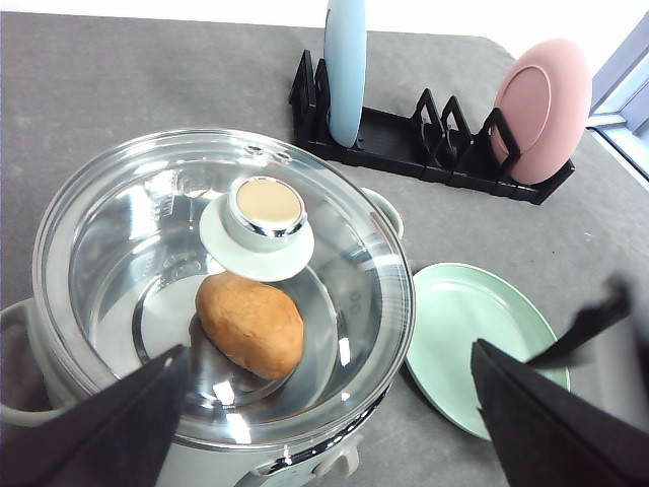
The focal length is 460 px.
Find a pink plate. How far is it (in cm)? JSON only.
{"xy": [537, 107], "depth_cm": 62.5}
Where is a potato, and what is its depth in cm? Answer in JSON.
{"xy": [250, 325], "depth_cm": 32.6}
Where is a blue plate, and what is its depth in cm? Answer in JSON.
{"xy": [345, 66], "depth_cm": 50.9}
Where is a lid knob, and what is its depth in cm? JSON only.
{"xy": [266, 208], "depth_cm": 26.7}
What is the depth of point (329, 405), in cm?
28.1
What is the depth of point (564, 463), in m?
0.08
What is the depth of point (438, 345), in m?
0.50
